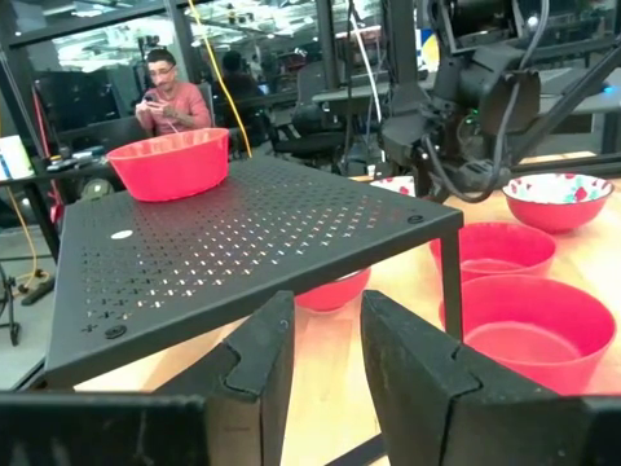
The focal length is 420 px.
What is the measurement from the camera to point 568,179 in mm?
583

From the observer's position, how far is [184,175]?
1.278 ft

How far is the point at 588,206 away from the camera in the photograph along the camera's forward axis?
503mm

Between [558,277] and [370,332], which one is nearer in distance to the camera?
[370,332]

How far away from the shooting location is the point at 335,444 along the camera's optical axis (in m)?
0.297

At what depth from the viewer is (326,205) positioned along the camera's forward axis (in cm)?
31.0

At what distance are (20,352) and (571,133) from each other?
6.643ft

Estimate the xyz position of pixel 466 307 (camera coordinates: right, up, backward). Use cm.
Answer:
(14.3, -6.9, -39.1)

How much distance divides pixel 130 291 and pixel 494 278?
0.312m

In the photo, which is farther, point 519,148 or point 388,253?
point 519,148

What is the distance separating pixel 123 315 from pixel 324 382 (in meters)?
0.210

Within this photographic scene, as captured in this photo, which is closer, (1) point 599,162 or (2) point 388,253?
(2) point 388,253

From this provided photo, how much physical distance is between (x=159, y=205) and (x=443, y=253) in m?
0.252

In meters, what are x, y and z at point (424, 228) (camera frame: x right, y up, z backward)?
(0.068, 0.003, -0.253)

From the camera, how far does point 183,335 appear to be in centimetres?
18.8

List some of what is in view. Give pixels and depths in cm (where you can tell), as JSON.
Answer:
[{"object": "black perforated rack", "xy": [238, 246], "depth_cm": 26.0}, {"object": "person", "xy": [166, 96]}]

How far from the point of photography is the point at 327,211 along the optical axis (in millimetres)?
297

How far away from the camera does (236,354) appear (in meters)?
0.069
